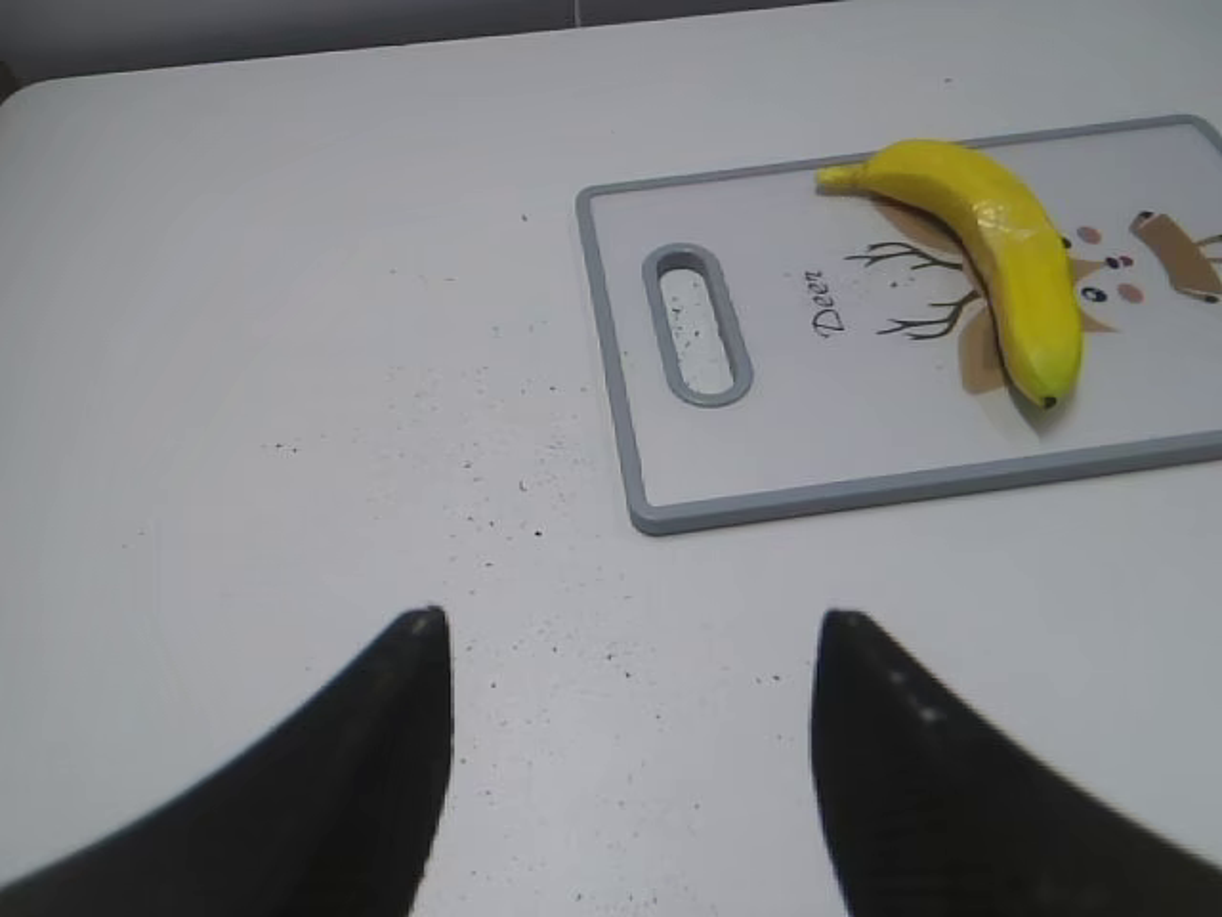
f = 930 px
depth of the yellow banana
43.0cm
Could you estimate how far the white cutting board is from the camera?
43.5cm
